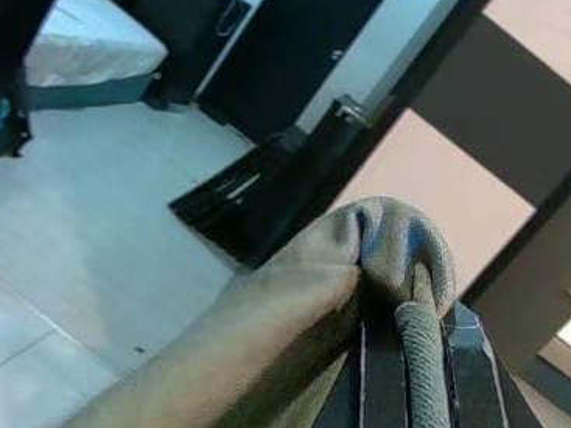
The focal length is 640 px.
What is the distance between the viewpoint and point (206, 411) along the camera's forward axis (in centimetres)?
8.6

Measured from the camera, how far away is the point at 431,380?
76mm

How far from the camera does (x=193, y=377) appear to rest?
0.288ft

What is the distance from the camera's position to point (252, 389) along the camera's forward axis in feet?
0.296

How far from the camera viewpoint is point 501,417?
2.85 inches

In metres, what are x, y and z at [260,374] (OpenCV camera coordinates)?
(-0.004, 0.023, 0.091)

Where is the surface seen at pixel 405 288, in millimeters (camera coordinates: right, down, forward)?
(18, 11, 94)

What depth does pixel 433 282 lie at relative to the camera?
9.6cm

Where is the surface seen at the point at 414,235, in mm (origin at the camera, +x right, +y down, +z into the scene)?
(21, 4, 103)

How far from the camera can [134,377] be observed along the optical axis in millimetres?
90

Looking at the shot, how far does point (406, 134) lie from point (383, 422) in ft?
3.896

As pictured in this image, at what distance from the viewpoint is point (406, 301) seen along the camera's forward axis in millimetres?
92

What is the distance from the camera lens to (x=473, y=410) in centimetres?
7.3
